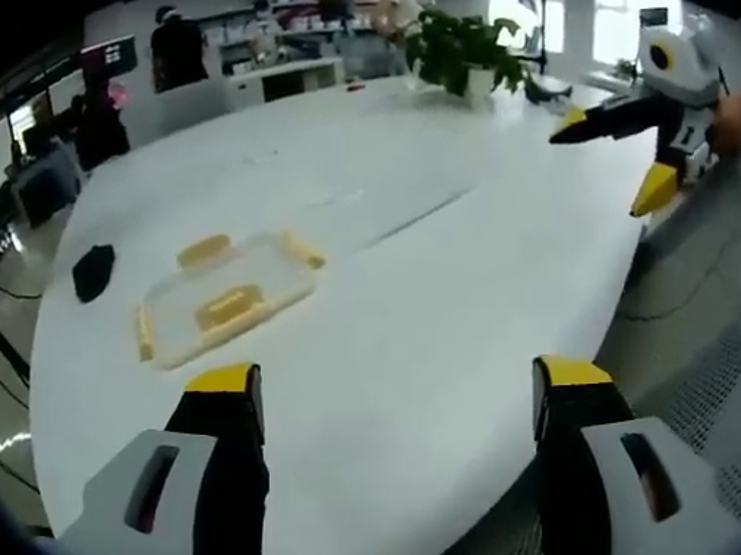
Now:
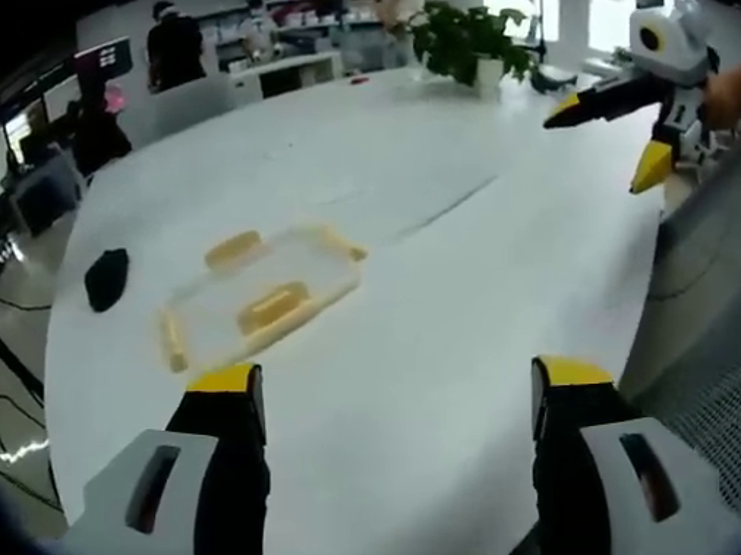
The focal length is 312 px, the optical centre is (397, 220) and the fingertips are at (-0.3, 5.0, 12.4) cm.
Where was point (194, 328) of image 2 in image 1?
[164, 323]
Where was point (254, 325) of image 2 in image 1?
[210, 323]
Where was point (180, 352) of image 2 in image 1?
[148, 343]
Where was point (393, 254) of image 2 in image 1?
[355, 262]
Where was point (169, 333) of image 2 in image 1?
[140, 325]
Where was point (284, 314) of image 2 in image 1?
[239, 314]
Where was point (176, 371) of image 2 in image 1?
[143, 360]
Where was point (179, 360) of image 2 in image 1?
[147, 351]
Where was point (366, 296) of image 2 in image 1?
[322, 302]
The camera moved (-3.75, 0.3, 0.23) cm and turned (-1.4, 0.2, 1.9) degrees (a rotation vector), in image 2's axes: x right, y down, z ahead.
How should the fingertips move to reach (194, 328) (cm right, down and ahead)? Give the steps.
In image 1: (164, 323)
Lens distortion: too large to triangulate
Depth ≈ 21.9 cm
Right of the camera ≈ -17.8 cm
Down from the camera ≈ 9.5 cm
Offset = (right, down, depth) - fingertips = (-17.8, 9.5, 21.9) - (-0.3, 5.0, 12.4) = (-17.5, 4.5, 9.5) cm
Is that point where the fingertips would close? no
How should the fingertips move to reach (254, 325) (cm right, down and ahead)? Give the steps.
In image 1: (210, 323)
Lens distortion: too large to triangulate
Depth ≈ 19.9 cm
Right of the camera ≈ -10.4 cm
Down from the camera ≈ 7.6 cm
Offset = (right, down, depth) - fingertips = (-10.4, 7.6, 19.9) - (-0.3, 5.0, 12.4) = (-10.1, 2.6, 7.5) cm
Is that point where the fingertips would close? no
